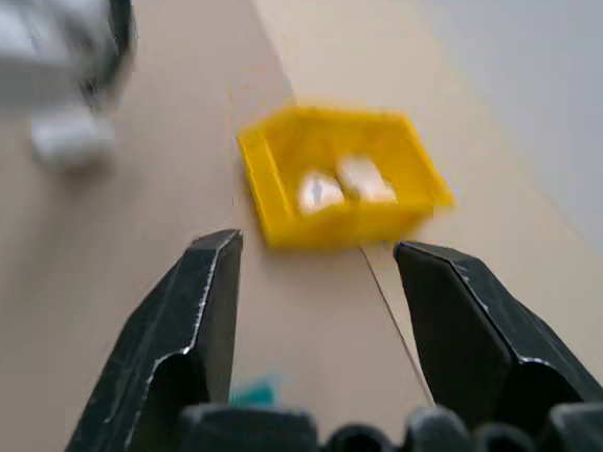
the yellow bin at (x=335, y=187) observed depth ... 15.6 inches
